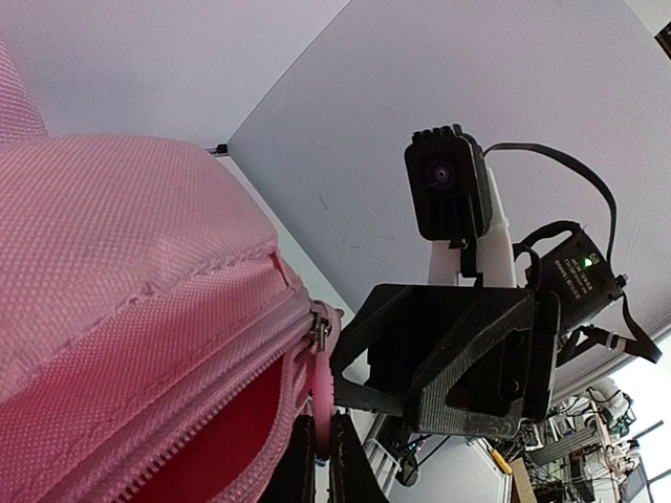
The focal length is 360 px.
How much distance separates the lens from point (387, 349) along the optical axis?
0.167 meters

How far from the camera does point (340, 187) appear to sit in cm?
83.9

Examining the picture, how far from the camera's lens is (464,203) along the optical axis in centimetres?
15.6

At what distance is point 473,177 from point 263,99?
2.699 feet

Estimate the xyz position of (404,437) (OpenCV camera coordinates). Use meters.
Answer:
(0.168, 0.417, 0.685)

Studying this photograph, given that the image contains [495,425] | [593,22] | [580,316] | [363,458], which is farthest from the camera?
[593,22]

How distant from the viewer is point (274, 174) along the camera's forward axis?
905 mm

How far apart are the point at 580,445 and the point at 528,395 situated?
3.380 metres

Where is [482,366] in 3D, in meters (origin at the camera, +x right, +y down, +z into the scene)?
(0.066, 0.051, 0.135)

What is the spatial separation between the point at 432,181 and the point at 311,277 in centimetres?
68.9

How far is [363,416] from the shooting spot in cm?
66.7

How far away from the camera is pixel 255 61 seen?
69.3 centimetres

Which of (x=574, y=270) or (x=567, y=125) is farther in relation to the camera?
(x=567, y=125)

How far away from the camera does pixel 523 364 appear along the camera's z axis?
13.1cm

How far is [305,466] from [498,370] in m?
0.100

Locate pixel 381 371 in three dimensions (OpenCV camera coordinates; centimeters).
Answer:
(2.6, 6.1, 16.5)

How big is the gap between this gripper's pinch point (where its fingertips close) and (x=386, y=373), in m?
0.078

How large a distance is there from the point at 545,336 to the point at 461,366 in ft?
0.233

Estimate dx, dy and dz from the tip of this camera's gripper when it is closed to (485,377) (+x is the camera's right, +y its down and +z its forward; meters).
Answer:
(0.067, 0.004, 0.040)

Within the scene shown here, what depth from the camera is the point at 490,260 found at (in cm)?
17.1

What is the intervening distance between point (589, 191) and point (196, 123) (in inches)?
34.34

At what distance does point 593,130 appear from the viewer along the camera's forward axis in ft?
1.846

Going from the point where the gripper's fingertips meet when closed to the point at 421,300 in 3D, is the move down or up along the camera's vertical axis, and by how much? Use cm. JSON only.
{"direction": "up", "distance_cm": 2.4}

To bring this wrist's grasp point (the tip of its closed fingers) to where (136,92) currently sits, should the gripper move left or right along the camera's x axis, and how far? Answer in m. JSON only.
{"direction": "left", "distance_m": 0.331}

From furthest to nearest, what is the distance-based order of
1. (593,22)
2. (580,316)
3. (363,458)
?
(593,22)
(580,316)
(363,458)

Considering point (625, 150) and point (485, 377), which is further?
point (625, 150)

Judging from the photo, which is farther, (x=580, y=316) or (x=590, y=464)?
(x=590, y=464)
